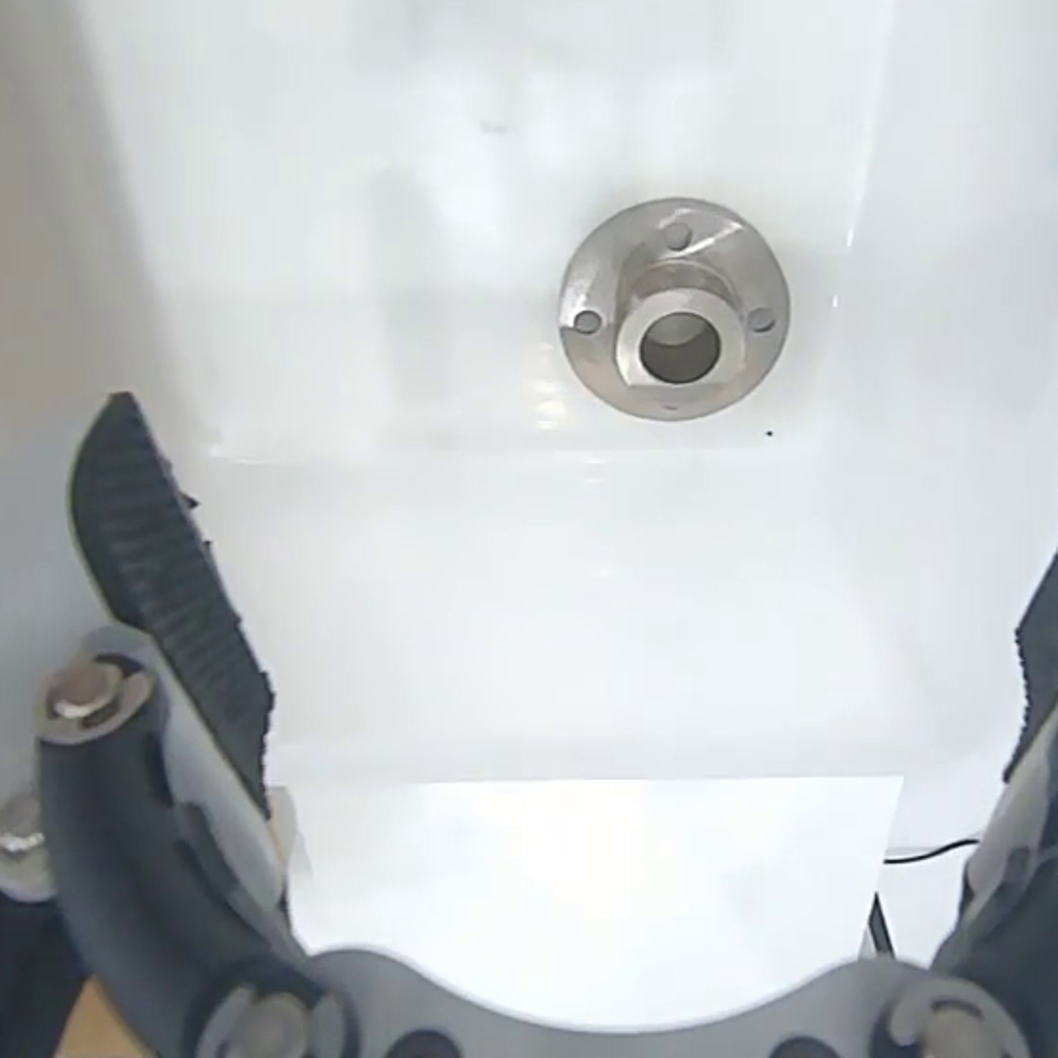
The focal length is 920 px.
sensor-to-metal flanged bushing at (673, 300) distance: 19.9cm.
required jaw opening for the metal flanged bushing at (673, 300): 5.4cm.
